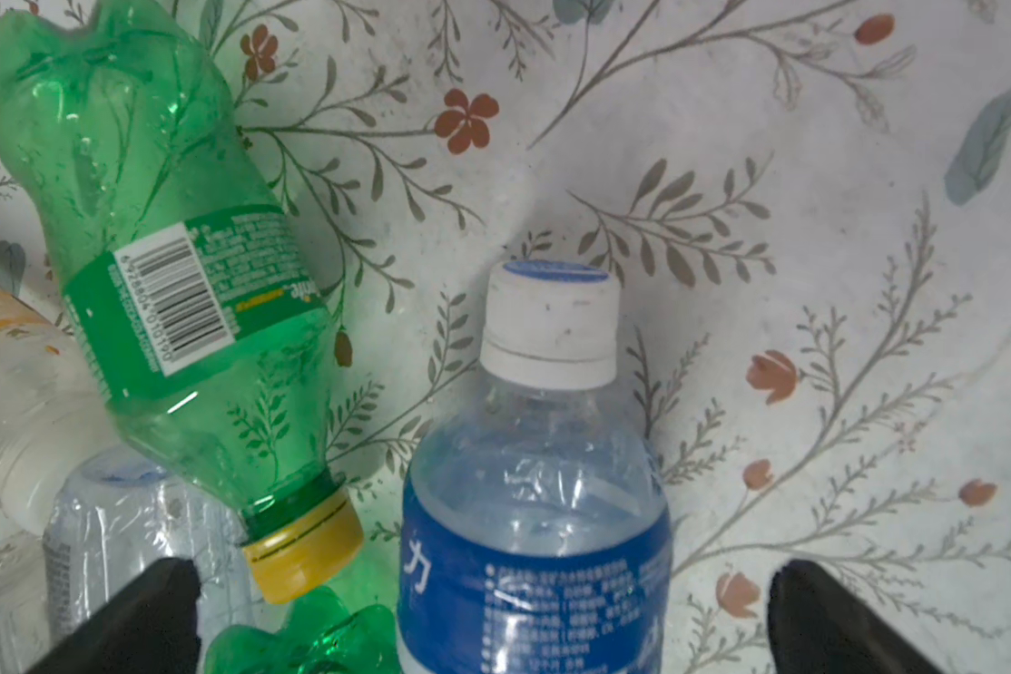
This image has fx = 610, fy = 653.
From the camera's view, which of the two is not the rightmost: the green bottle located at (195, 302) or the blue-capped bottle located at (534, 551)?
the green bottle

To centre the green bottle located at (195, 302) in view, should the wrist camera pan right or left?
left

